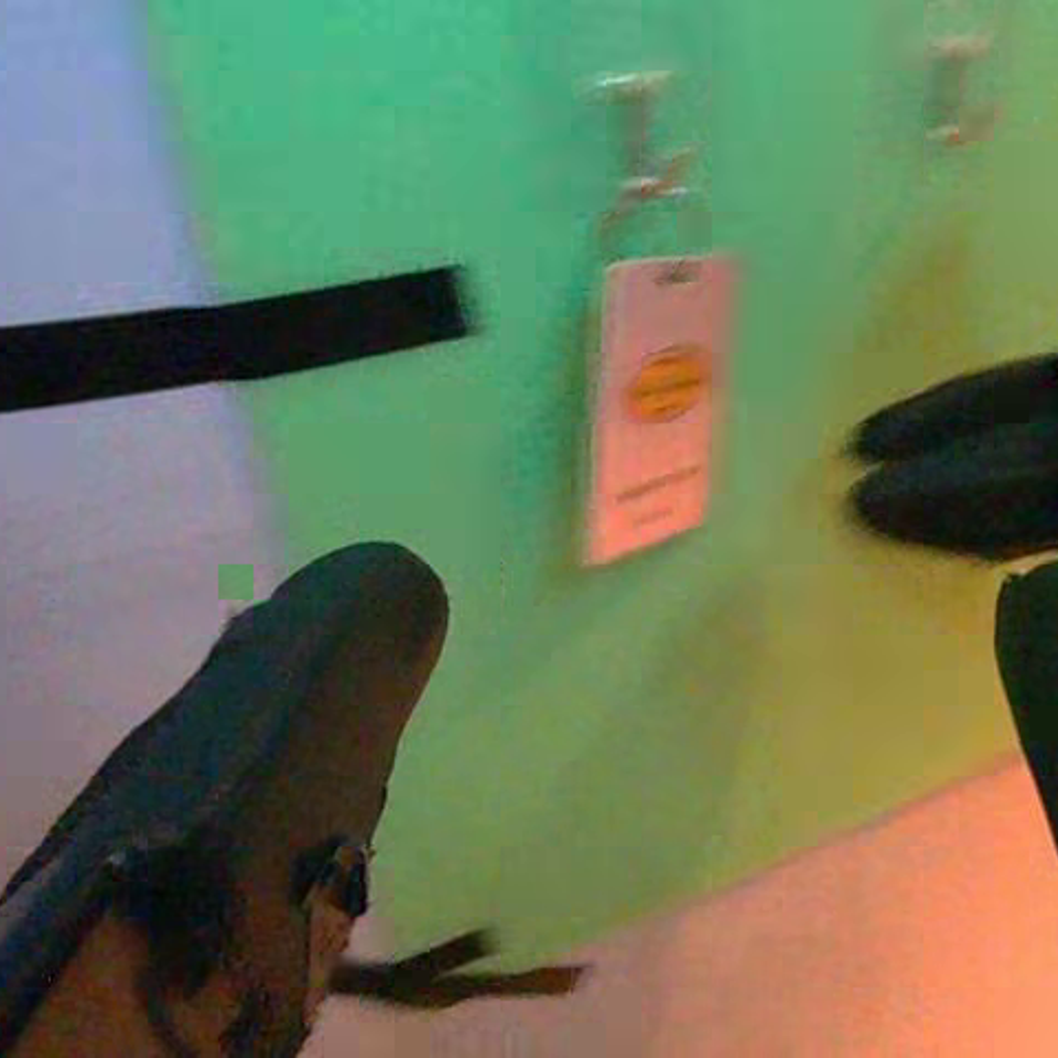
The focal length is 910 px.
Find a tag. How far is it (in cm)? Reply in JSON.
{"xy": [668, 307], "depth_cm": 24.0}
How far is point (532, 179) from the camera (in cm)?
21.3
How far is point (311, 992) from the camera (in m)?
0.069
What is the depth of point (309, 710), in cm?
6.8
